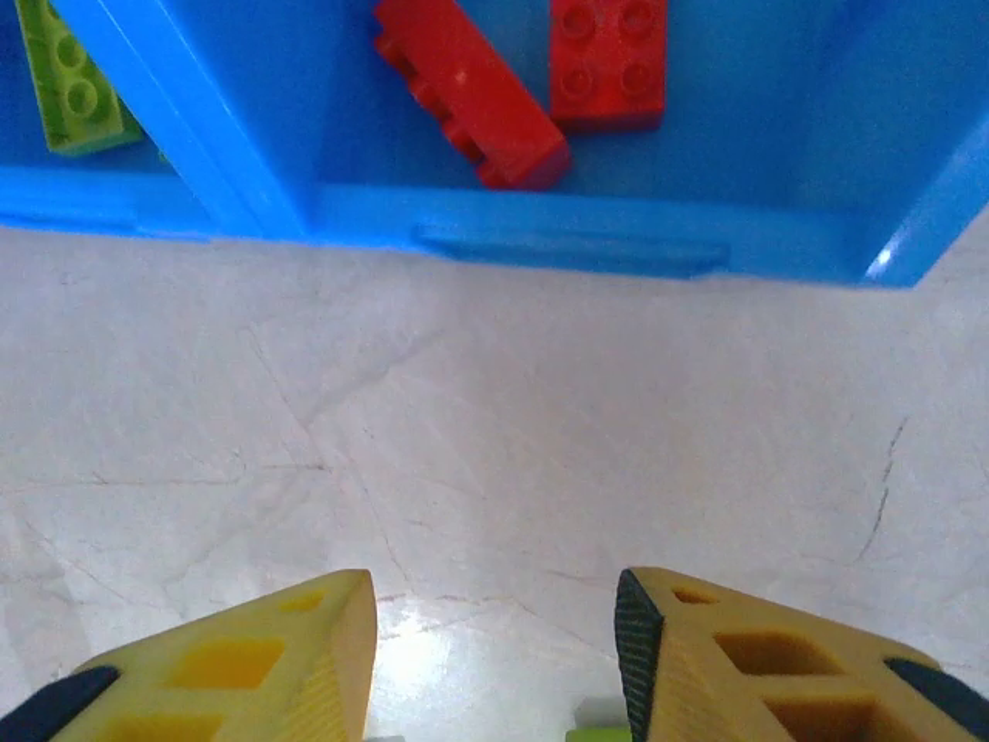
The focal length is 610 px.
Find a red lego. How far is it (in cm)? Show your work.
Position in the image: (458, 78)
Edges: (437, 117), (504, 63)
Span in the image = √((504 − 437)² + (117 − 63)²) = 86 px
Real span ≈ 2.3 cm
Distance = focal length × real span / span in the image = 610 × 2.3 / 86 = 16.3 cm
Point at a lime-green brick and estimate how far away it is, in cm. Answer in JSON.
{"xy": [84, 115], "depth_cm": 20.9}
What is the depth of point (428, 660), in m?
0.22
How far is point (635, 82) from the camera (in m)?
0.17
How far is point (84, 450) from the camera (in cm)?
24.4
